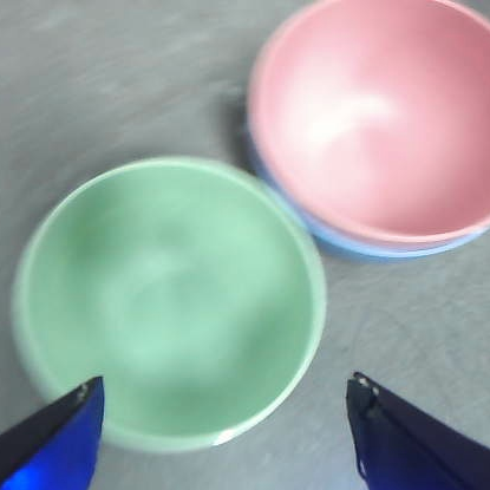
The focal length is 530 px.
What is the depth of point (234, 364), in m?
0.31
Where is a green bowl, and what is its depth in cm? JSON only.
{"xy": [167, 282], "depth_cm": 33.9}
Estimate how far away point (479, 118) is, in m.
0.32
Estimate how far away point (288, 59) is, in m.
0.31
